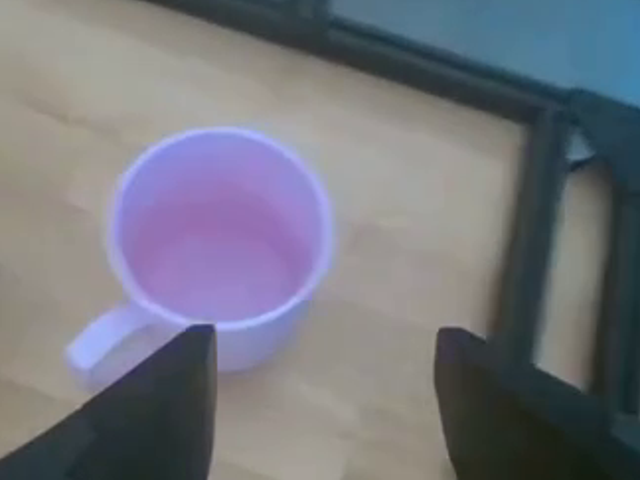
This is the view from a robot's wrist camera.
Query: What's the camera depth reading for the surface at x=113, y=392? In mm, please.
Result: 74 millimetres.
Query: Find the distance between the surface at x=423, y=305 and the camera. In mm, please.
Result: 351 millimetres.
Query: Is the surface at x=609, y=117 nearer than 200 millimetres to the camera or not? Yes or no?
Result: No.
Query: distance from camera to the surface at x=125, y=141? In mm, please.
Result: 374 millimetres.
